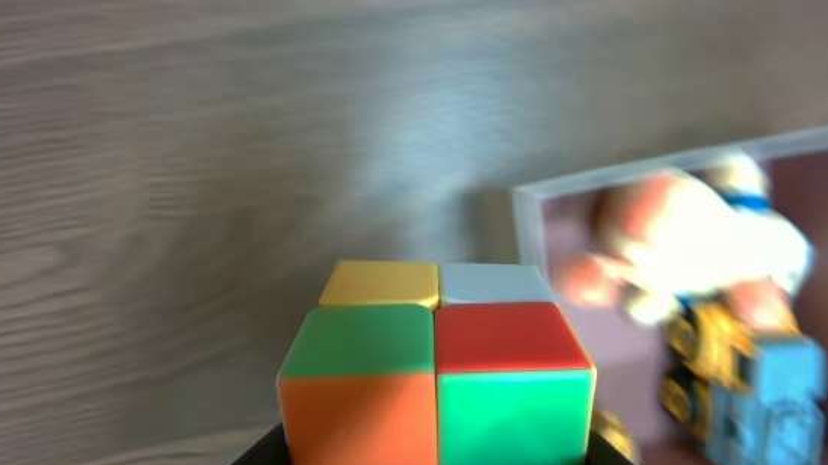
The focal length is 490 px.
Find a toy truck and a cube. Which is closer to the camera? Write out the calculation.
Toy truck: pixel (744, 385), depth ≈ 26.2 cm
Cube: pixel (357, 378), depth ≈ 7.3 cm
Compare the depths: 7.3 < 26.2
Answer: cube
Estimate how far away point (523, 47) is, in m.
0.272
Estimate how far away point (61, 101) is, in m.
0.242
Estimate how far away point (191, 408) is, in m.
0.281
